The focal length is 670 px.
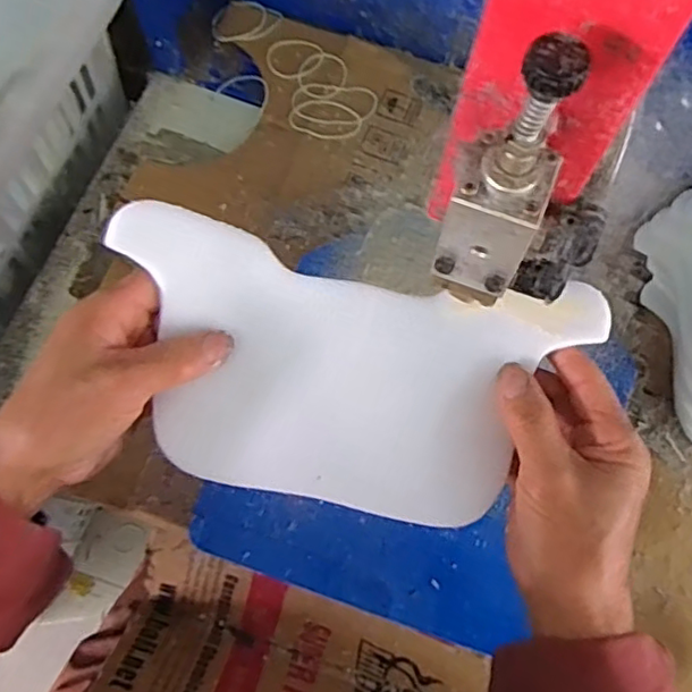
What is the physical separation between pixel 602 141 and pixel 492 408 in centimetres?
15.7

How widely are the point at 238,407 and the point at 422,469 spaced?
103mm

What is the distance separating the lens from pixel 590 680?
0.311 metres

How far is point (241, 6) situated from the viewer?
0.672 m

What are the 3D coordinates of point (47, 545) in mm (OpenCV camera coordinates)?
(-154, 103, 348)

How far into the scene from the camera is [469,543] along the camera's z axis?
0.508 metres

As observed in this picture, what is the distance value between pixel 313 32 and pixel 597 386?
0.476m

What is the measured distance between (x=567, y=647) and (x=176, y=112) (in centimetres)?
55.1

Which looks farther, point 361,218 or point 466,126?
point 361,218

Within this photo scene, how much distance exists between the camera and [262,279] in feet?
1.181

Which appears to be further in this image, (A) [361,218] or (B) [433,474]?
(A) [361,218]

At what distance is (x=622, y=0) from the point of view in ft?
0.635

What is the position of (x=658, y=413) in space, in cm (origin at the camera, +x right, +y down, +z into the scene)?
(25.7, 5.5, 55.3)

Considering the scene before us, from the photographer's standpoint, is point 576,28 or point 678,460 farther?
point 678,460

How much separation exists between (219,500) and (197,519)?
0.070 feet

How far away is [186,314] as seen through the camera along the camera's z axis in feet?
1.162

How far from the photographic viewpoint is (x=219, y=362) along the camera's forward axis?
14.02 inches

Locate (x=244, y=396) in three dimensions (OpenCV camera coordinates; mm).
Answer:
(-54, 27, 360)

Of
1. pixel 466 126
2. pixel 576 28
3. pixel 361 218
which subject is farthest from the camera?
pixel 361 218

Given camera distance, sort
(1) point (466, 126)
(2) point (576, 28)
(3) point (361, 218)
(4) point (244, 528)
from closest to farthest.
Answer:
(2) point (576, 28) < (1) point (466, 126) < (4) point (244, 528) < (3) point (361, 218)

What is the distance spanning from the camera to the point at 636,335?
0.576m

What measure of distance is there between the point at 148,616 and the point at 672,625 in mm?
409

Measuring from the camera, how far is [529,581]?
33.8 cm
